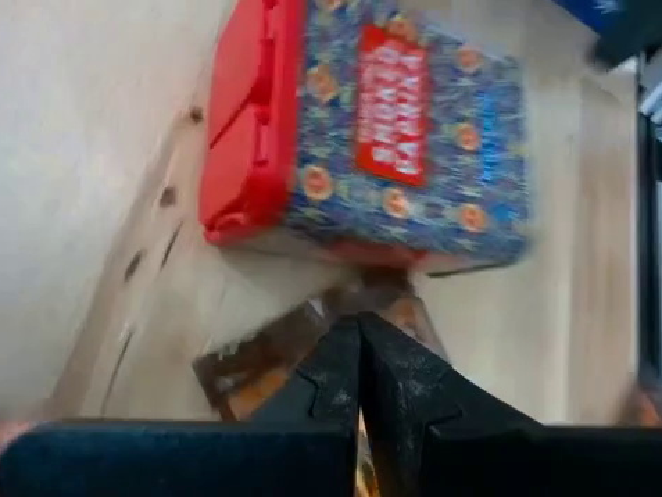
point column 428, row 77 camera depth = 0.118 m
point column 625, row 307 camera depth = 0.225 m
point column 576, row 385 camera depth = 0.196 m
